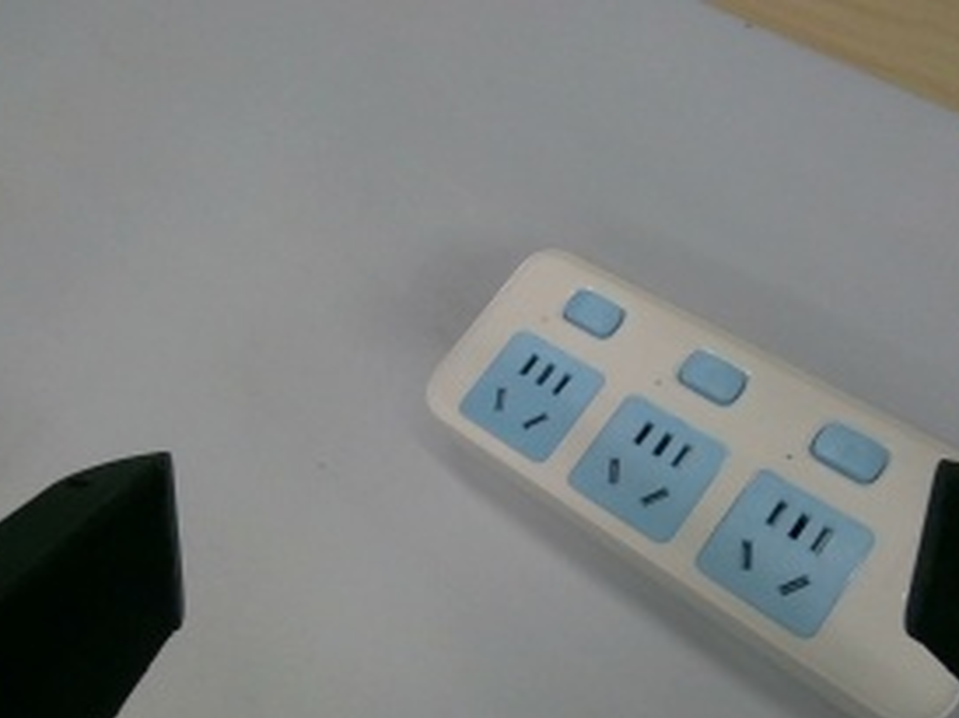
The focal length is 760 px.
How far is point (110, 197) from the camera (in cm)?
35.8
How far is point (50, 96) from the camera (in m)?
0.400
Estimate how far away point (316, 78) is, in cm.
35.3
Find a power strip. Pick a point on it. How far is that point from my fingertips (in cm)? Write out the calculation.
Where the fingertips would meet: at (524, 464), depth ~ 11.2 cm
Power strip: at (740, 478), depth ~ 20.7 cm
Forward = object depth - fingertip depth = 20.7 - 11.2 = 9.5 cm
Right of the fingertips ~ 6.6 cm
Down from the fingertips ~ 0.9 cm
Total distance = sqrt(forward**2 + right**2 + down**2) = sqrt(9.5**2 + 6.6**2 + 0.9**2) = 11.6 cm
